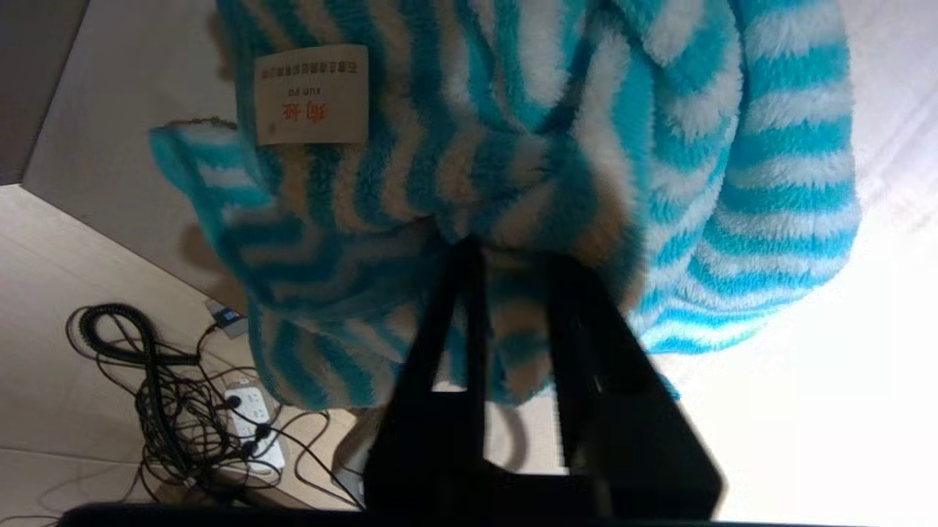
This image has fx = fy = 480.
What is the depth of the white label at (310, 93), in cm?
14.1
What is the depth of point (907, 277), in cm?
20.3
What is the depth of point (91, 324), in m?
1.027
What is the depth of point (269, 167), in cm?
15.8
